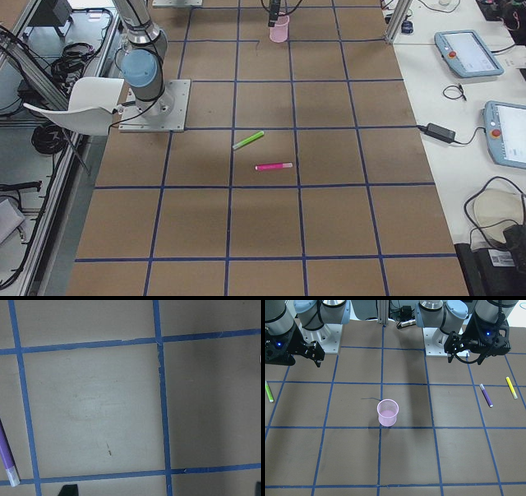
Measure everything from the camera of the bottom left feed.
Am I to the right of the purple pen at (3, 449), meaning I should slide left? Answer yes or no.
Yes
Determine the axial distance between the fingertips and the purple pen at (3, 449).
Looks like 34.0 centimeters.
